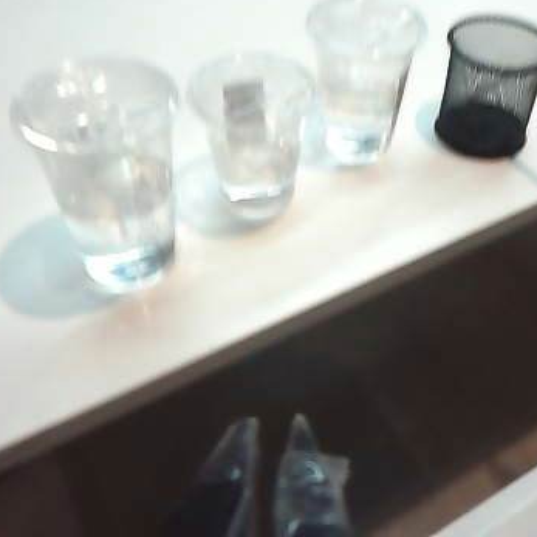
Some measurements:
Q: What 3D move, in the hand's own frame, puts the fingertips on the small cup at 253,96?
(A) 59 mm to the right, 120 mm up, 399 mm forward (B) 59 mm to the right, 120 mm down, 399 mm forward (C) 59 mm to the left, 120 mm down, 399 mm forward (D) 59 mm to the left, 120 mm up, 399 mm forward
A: C
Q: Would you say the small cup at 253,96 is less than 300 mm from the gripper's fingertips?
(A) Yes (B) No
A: B
